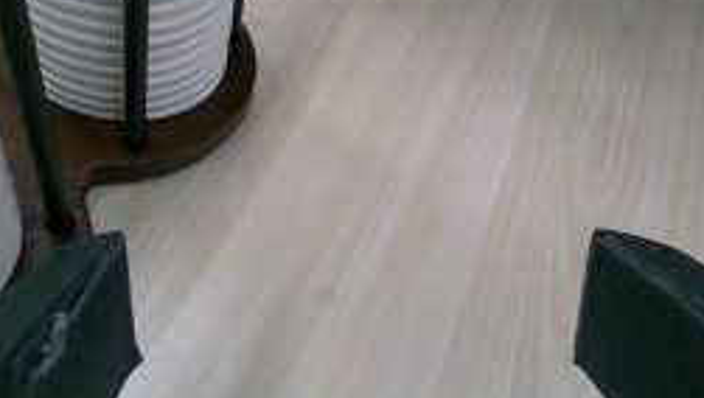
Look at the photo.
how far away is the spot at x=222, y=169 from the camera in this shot 0.21 m
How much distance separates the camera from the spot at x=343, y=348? 0.19 m
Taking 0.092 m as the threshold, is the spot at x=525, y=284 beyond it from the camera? yep
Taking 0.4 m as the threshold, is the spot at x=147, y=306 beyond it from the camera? nope
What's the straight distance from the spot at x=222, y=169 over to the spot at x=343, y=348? 0.08 m
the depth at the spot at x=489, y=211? 0.24 m
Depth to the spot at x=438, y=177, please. 0.24 m
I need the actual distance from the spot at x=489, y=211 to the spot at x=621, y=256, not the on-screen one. 0.15 m
